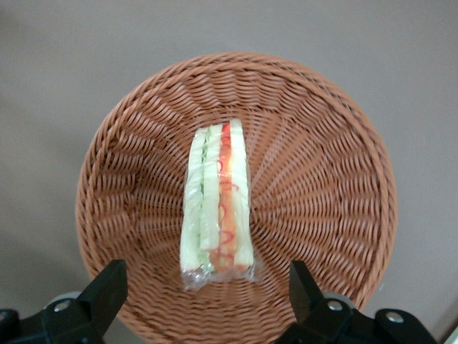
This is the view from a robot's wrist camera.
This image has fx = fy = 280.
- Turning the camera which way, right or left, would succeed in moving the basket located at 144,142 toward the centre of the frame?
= left
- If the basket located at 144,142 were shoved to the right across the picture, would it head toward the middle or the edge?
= the middle
